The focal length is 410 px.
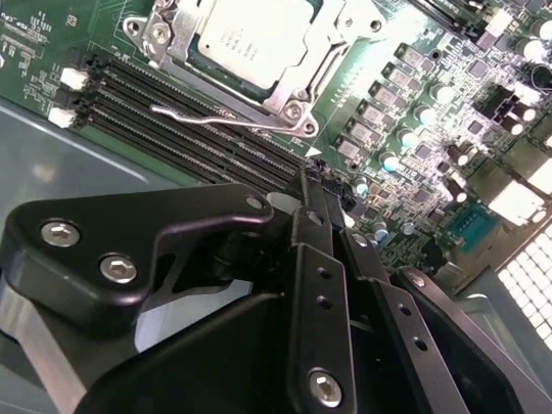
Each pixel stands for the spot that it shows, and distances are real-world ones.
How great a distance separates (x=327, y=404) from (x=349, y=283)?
0.05m

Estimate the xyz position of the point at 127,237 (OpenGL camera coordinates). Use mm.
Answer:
(-29, -6, -78)

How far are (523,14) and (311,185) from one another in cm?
12.9

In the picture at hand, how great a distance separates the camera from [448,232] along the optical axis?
0.23 metres

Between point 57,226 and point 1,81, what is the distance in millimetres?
168

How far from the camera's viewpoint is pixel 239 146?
210mm

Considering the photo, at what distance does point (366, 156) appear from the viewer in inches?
8.42

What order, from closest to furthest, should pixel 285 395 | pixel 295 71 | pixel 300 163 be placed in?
1. pixel 285 395
2. pixel 295 71
3. pixel 300 163

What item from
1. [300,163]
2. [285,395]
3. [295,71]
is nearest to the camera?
[285,395]

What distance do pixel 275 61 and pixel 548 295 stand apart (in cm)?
16.0

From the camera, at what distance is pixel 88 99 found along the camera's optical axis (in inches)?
7.63

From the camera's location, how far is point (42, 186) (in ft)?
0.56

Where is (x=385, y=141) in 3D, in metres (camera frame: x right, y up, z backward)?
(0.057, 0.034, -0.210)

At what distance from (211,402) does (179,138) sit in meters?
0.17

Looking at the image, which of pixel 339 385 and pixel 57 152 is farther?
pixel 57 152

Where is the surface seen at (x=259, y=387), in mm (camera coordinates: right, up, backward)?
(-3, -30, -66)

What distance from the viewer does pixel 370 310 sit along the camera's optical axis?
0.313 ft

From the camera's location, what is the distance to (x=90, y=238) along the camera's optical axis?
7.4 centimetres

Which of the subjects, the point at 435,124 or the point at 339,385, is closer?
the point at 339,385

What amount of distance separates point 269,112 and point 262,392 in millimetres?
155

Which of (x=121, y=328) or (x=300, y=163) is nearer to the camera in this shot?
(x=121, y=328)

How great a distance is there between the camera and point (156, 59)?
18.9 cm

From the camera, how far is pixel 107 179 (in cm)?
20.0
